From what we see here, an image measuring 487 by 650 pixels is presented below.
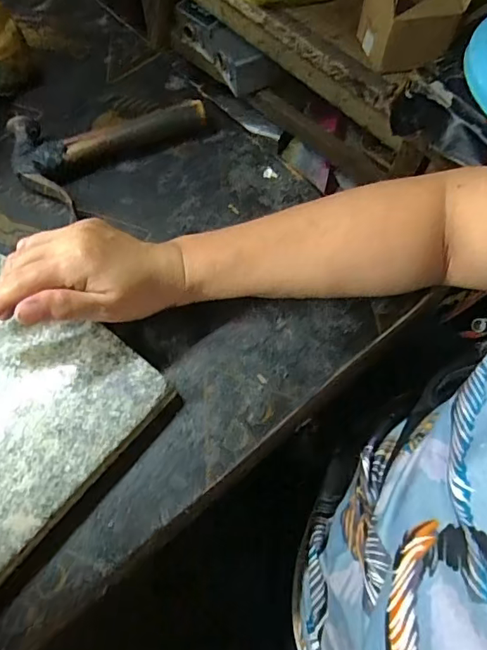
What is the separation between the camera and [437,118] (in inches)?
25.11

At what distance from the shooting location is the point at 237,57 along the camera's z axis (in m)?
1.143

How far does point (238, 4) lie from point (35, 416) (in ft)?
3.444

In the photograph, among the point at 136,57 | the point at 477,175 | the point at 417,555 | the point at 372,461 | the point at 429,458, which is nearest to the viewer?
the point at 417,555

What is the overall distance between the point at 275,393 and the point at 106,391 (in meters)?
0.121

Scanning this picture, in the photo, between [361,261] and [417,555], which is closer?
[417,555]

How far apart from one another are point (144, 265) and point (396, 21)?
735 mm

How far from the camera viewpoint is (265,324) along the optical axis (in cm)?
38.0

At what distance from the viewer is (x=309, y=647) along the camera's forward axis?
0.400m

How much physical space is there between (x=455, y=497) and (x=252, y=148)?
0.344 m

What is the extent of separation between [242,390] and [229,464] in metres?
0.053

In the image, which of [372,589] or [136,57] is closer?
[372,589]

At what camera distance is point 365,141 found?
3.471ft

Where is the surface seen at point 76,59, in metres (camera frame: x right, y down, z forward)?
(-0.191, -0.304, 0.537)

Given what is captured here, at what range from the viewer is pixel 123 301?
32.3cm

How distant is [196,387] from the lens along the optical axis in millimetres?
359

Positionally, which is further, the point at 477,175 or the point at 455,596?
the point at 477,175

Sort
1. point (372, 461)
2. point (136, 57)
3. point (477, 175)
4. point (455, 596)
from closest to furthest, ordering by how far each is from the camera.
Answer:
point (455, 596) < point (477, 175) < point (372, 461) < point (136, 57)

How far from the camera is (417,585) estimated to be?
0.240m

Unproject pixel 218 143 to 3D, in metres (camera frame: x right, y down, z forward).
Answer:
(-0.026, -0.179, 0.467)

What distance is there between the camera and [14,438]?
32.4cm

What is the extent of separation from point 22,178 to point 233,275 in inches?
9.02

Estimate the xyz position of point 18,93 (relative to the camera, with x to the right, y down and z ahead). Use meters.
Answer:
(-0.237, -0.244, 0.494)
